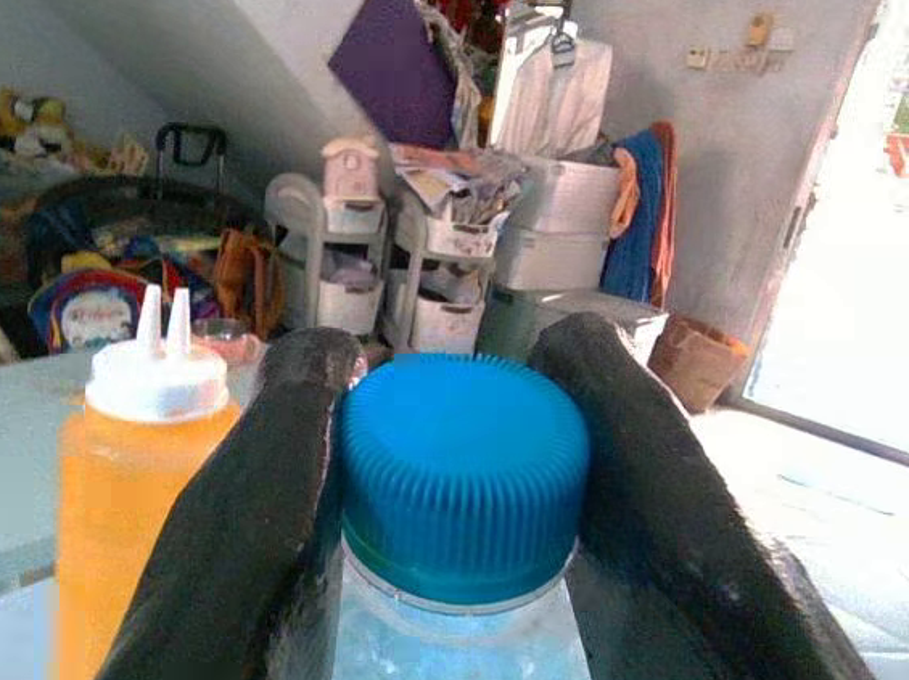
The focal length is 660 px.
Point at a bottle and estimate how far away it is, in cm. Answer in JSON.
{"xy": [160, 412], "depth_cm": 18.4}
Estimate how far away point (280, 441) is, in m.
0.066
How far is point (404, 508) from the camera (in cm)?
6.6
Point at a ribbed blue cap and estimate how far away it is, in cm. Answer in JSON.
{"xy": [464, 449], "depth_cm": 6.9}
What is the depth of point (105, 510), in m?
0.185
